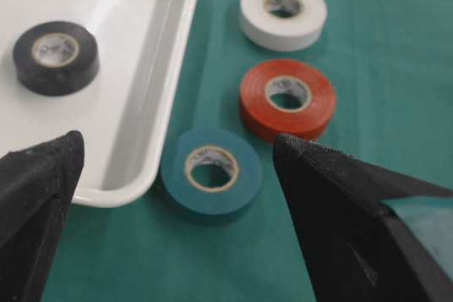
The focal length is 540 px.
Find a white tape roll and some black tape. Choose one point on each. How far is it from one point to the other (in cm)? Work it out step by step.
White tape roll: at (282, 12), depth ≈ 48.6 cm
Black tape: at (56, 55), depth ≈ 44.0 cm
Gap in the image plane ≈ 20.0 cm
Depth gap = 48.6 − 44.0 = 4.6 cm
Distance = √(gap in the image plane² + depth gap²) = √(20.0² + 4.6²) = 20.5 cm
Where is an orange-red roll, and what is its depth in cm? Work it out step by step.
Location: (290, 76)
Edge pixels: (240, 100), (335, 100)
Span in pixels = 335 − 240 = 95 px
Physical span ≈ 7.3 cm
Distance from the camera = focal length × physical span ÷ span in pixels = 540 × 7.3 ÷ 95 = 41.5 cm
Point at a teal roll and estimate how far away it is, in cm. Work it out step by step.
Location: (221, 148)
Edge pixels: (161, 175), (261, 175)
Span in pixels = 261 − 161 = 100 px
Physical span ≈ 6.8 cm
Distance from the camera = focal length × physical span ÷ span in pixels = 540 × 6.8 ÷ 100 = 36.7 cm
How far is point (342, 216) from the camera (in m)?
0.117
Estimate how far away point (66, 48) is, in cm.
43.5
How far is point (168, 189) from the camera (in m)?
0.358
